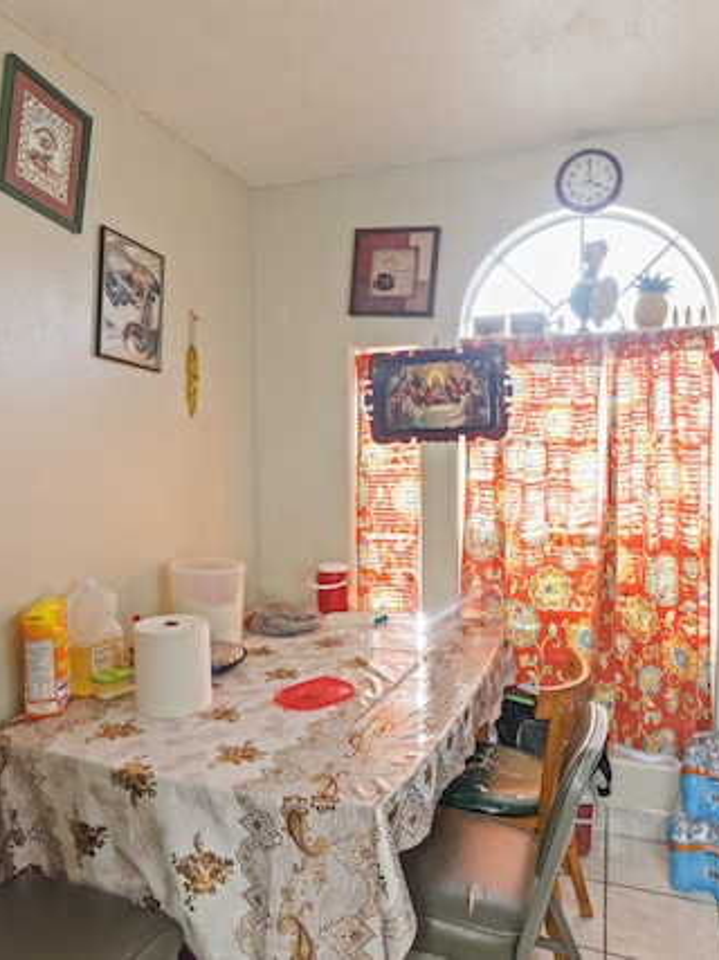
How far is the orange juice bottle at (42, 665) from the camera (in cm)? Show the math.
Edge pixels: (43, 597), (48, 716)
Physical size: about 28.1 cm
Size in pixels = sqrt((48 - 43)^2 + (716 - 597)^2) = 119 px
Focal length: about 660 px
Distance = focal length * physical size / size in pixels = 660 * 28.1 / 119 = 155.8 cm
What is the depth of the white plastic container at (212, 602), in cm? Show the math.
Edge pixels: (211, 557), (211, 640)
Physical size: about 25.2 cm
Size in pixels = 640 - 557 = 83 px
Distance = focal length * physical size / size in pixels = 660 * 25.2 / 83 = 200.4 cm
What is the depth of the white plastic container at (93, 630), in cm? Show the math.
Edge pixels: (85, 579), (91, 696)
Physical size: about 30.9 cm
Size in pixels = sqrt((91 - 85)^2 + (696 - 579)^2) = 117 px
Distance = focal length * physical size / size in pixels = 660 * 30.9 / 117 = 174.3 cm
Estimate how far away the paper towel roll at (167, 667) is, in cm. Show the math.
Edge pixels: (172, 613), (172, 718)
Physical size: about 24.2 cm
Size in pixels = 718 - 613 = 105 px
Distance = focal length * physical size / size in pixels = 660 * 24.2 / 105 = 152.1 cm
